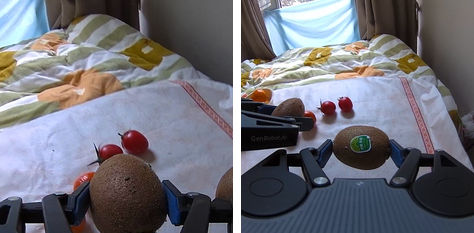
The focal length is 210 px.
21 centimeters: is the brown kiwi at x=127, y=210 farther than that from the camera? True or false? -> False.
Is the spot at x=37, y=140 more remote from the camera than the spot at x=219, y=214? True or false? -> True.
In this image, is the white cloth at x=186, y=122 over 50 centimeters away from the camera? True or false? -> False.
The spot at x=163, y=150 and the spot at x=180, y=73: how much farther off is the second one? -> About 40.6 centimeters.
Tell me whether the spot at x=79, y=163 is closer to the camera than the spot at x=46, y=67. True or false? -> True.
